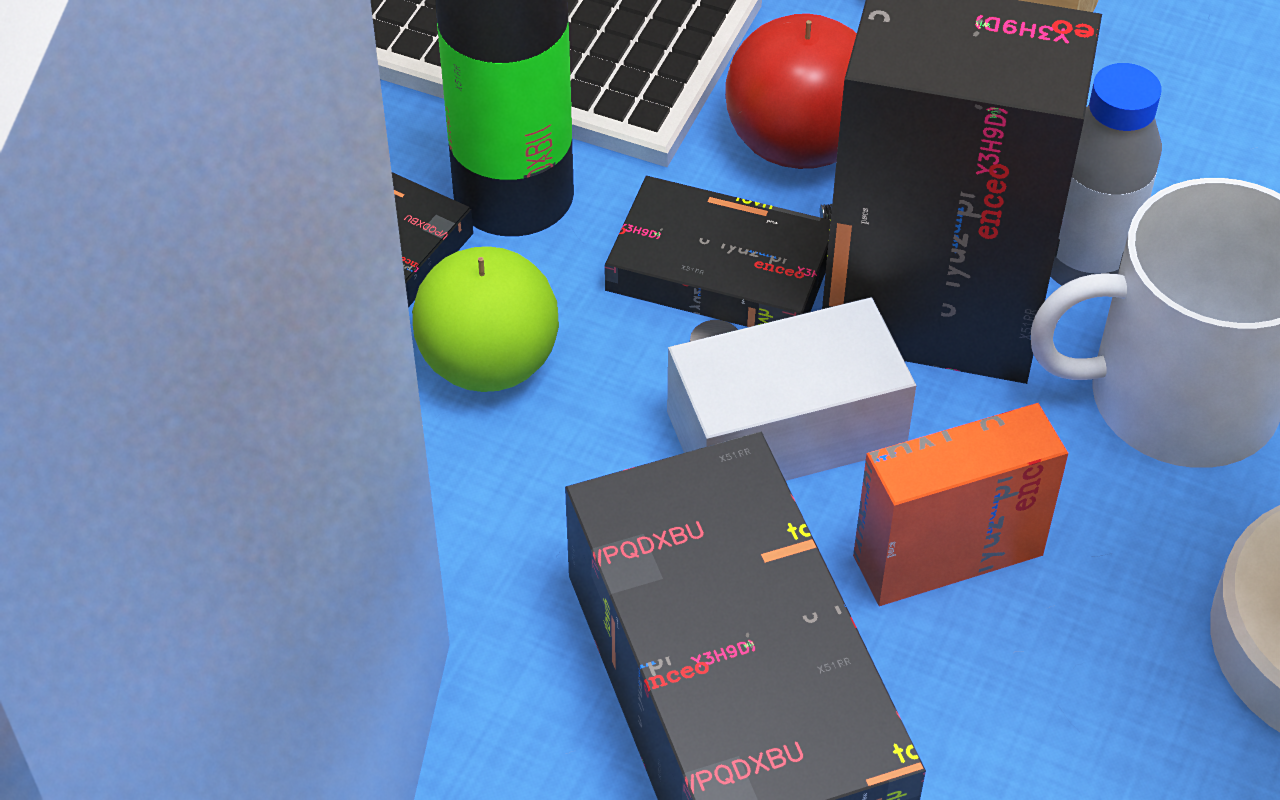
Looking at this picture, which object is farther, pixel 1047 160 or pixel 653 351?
pixel 653 351

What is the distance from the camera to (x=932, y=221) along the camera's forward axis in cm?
97.6

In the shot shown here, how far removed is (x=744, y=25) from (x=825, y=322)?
241 millimetres

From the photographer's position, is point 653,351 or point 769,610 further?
point 653,351

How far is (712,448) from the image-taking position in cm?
93.7

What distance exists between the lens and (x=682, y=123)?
113.3 centimetres

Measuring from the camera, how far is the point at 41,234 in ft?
1.394

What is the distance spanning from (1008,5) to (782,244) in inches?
6.91

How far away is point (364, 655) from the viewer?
77.7 centimetres

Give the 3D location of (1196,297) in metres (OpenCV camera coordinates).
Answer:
(0.259, -0.048, 1.050)

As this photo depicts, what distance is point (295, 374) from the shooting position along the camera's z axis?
63.4 cm

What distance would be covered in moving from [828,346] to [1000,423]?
0.097 meters

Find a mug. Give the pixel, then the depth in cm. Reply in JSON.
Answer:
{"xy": [1173, 352], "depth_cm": 96.3}

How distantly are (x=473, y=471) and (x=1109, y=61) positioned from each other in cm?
41.7

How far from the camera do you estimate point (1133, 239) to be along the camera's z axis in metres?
0.970

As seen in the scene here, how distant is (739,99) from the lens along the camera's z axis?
1.095 metres

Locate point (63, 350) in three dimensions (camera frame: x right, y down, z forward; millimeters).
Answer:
(-114, -10, 444)

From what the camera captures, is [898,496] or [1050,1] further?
[1050,1]
